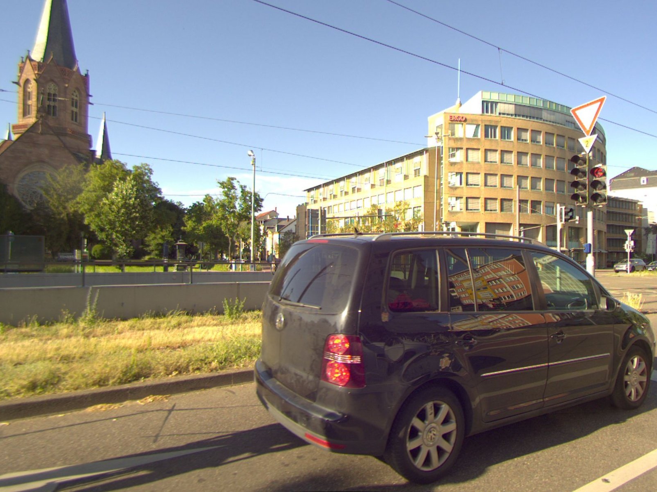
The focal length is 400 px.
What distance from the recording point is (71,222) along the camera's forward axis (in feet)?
196

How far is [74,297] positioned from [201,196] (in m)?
58.5

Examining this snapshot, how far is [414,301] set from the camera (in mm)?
3083

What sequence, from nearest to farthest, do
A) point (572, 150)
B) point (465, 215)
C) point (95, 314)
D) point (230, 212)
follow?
point (95, 314) → point (572, 150) → point (230, 212) → point (465, 215)

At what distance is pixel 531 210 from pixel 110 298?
6432 cm

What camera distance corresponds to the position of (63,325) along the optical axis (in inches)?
283

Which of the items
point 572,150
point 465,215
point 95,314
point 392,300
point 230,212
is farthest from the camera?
point 465,215

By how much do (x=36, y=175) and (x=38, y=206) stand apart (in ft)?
61.8

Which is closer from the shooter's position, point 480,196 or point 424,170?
point 480,196

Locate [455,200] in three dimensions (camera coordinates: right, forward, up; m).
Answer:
(18.86, 59.17, 6.46)

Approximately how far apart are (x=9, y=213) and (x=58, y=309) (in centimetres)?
6042

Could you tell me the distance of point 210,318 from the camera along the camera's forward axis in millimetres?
7951

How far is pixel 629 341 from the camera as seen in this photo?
3965 millimetres

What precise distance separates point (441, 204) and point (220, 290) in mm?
53571

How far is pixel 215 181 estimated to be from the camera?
55.6 m

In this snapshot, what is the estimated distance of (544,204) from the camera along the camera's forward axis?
62598 mm

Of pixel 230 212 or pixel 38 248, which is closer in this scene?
pixel 38 248

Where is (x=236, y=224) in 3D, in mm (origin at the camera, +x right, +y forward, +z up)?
(-12824, 57271, 2935)

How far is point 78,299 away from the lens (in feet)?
25.9

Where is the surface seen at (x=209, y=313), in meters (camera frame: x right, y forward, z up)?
(-2.46, 8.52, -1.36)

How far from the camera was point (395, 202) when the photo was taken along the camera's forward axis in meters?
68.2

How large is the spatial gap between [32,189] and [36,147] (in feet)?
23.9

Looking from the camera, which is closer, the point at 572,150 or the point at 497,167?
the point at 572,150
